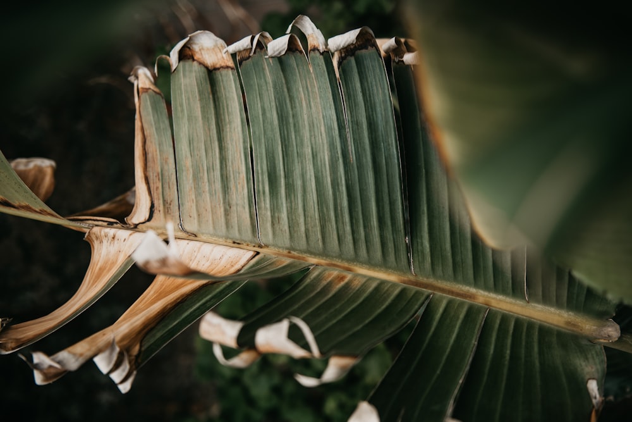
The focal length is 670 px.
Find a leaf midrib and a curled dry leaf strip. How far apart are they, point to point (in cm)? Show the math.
Leaf midrib: pixel (431, 285), depth ≈ 87.0 cm
Curled dry leaf strip: pixel (282, 340), depth ≈ 67.7 cm
Offset across the image ≈ 18.7 cm
Depth offset = 87.0 - 67.7 = 19.3 cm
Straight-line distance = sqrt(offset across the image^2 + depth offset^2) = sqrt(18.7^2 + 19.3^2) = 26.9 cm
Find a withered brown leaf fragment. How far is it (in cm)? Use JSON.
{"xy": [141, 318], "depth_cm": 80.3}
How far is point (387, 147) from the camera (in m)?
0.846
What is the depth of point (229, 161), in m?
0.910
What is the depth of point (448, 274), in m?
0.868
